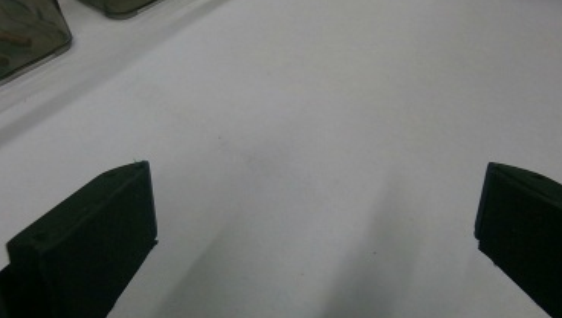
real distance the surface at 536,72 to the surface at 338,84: 5.7 in.
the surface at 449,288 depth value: 4.9 in.
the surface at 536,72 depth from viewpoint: 8.5 in.
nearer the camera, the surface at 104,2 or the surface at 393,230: The surface at 393,230.
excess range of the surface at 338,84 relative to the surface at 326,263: 2.3 in.
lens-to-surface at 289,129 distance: 6.3 in.
